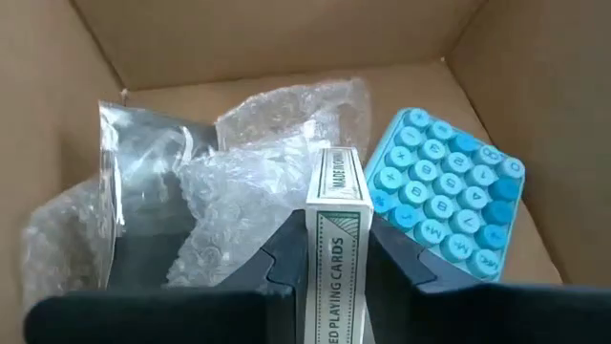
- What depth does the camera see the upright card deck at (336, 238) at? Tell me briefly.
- About 3.4 inches.
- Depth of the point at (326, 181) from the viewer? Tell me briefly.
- Its depth is about 3.9 inches.
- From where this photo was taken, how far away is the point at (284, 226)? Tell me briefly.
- About 3.5 inches from the camera.
